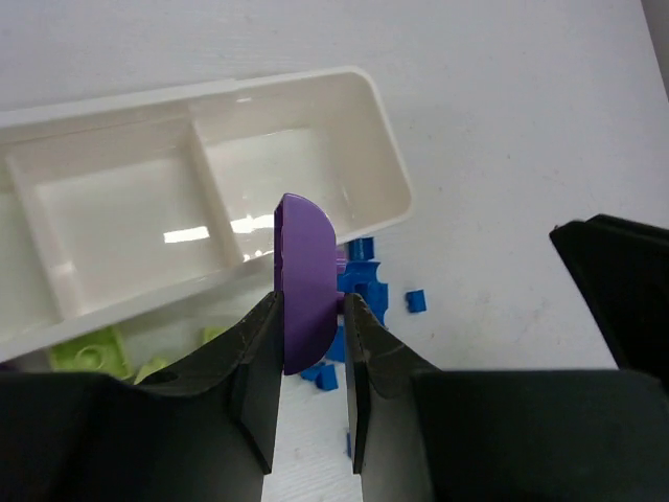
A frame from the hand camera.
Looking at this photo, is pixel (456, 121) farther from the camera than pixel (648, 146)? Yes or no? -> no
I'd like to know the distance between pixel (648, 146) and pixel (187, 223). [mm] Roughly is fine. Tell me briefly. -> As the crow flies, pixel (648, 146) to pixel (187, 223) is 502 millimetres.
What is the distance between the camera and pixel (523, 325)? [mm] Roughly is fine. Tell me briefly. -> The camera sees pixel (523, 325) at a depth of 344 millimetres.
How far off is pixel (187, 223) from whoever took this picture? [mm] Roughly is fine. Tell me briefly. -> The distance between the lens and pixel (187, 223) is 246 millimetres.
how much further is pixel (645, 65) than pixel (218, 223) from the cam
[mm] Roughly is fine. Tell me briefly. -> Relative to pixel (218, 223), pixel (645, 65) is further back by 230 millimetres.
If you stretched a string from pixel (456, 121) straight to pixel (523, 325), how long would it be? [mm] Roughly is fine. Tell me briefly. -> The straight-line distance between pixel (456, 121) and pixel (523, 325) is 182 millimetres.
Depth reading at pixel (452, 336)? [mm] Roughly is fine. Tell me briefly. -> Pixel (452, 336) is at a depth of 314 millimetres.
